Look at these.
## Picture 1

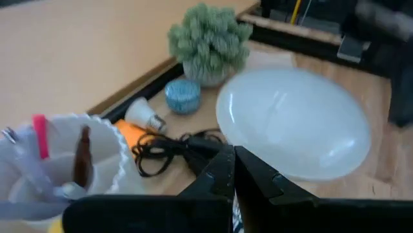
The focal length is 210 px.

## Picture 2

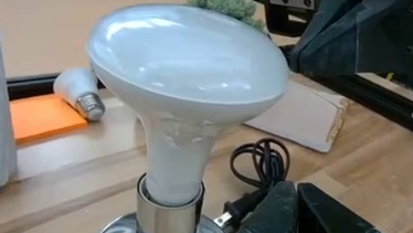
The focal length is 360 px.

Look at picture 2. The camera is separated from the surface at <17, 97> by 0.431 metres.
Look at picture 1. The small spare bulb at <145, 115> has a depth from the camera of 0.317 metres.
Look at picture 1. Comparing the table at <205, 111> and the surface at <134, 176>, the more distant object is the table at <205, 111>.
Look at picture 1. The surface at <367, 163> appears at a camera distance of 0.302 metres.
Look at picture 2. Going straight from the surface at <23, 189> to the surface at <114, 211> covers 0.078 metres.
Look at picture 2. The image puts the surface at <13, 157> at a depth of 0.316 metres.
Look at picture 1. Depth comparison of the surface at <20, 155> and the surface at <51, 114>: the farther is the surface at <51, 114>.
